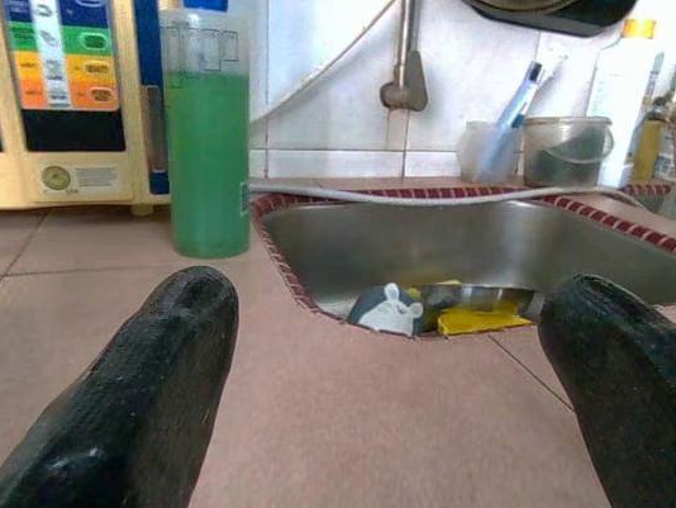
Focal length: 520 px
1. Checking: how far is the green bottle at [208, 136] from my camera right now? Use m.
0.350 m.
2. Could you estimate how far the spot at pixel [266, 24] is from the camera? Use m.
0.575 m.
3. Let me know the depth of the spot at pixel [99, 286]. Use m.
0.332 m.
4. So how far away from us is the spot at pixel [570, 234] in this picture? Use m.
0.623 m.
